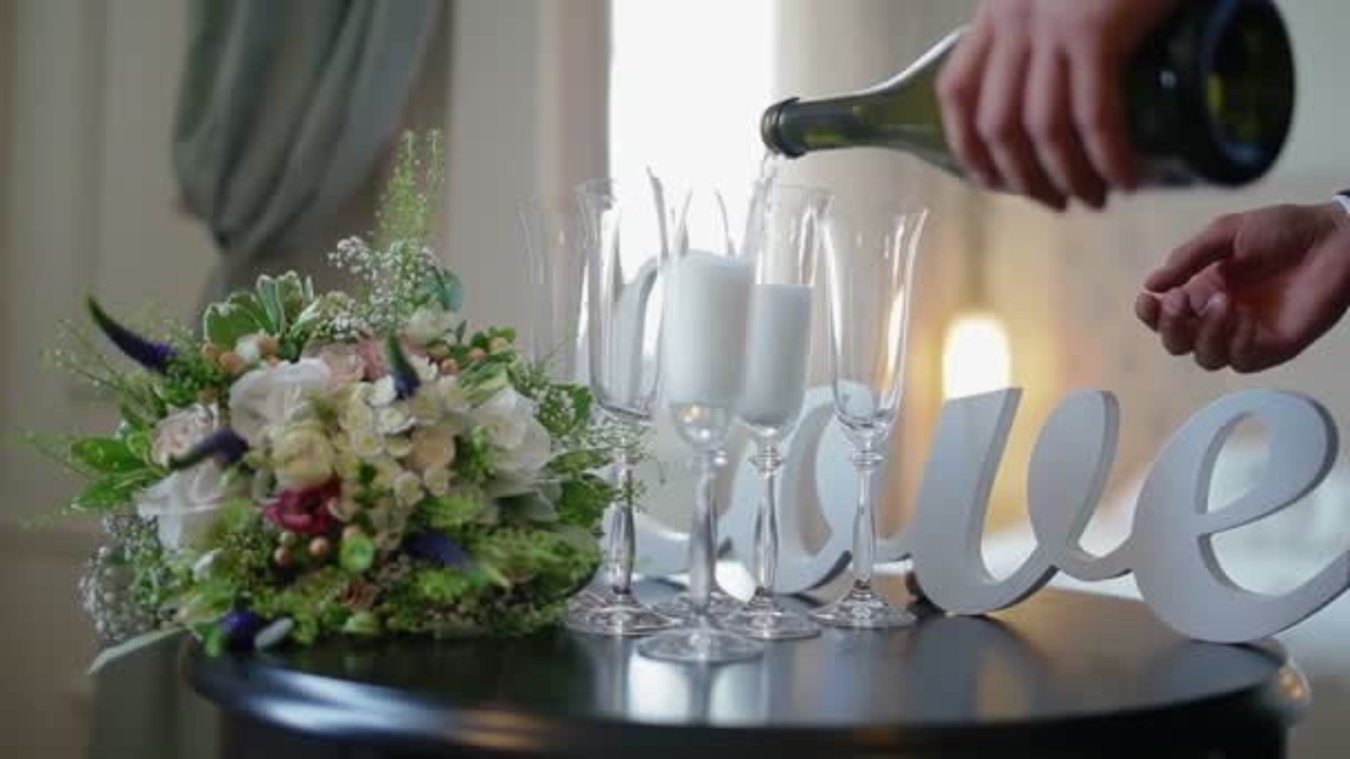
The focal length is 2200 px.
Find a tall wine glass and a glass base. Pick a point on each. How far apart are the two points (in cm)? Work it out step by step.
Tall wine glass: at (704, 405), depth ≈ 115.7 cm
Glass base: at (700, 646), depth ≈ 116.5 cm
Gap in the image plane ≈ 12.8 cm
Depth gap = 116.5 - 115.7 = 0.8 cm
Straight-line distance = sqrt(gap in the image plane^2 + depth gap^2) = sqrt(12.8^2 + 0.8^2) = 12.8 cm
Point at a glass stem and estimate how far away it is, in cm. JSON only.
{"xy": [702, 540], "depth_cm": 114.9}
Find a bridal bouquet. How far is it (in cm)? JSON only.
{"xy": [336, 460], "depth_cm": 120.7}
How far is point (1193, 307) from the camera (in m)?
1.370
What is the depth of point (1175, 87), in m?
1.047
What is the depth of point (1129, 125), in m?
1.044
